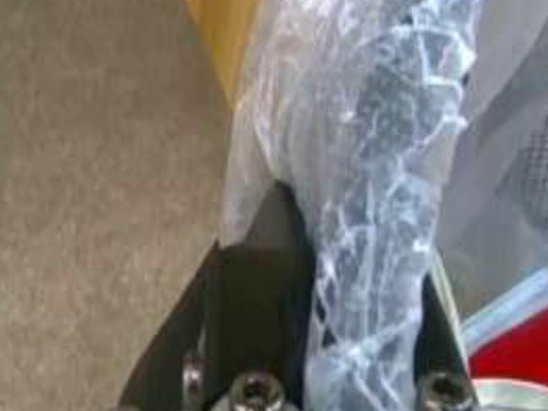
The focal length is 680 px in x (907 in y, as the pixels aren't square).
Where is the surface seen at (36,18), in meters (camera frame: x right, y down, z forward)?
(-0.238, -0.140, 0.672)

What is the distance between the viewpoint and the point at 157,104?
658 millimetres

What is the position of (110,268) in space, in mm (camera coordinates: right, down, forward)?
(-135, 39, 552)

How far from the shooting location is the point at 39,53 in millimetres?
651

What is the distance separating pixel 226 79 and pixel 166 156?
3.83 inches

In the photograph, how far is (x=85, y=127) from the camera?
62.0 centimetres

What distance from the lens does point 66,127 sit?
2.016 ft

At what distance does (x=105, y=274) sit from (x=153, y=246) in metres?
0.047

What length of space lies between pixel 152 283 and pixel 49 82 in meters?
0.194

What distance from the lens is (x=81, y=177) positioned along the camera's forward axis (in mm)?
590

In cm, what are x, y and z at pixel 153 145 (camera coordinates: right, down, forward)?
(-11.3, -4.2, 63.0)

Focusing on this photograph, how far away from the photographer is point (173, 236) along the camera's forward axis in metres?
0.585

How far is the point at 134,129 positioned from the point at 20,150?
104mm

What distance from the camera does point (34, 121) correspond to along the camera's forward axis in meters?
0.607

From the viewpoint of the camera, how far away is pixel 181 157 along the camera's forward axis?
0.631 metres

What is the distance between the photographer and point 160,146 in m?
0.632
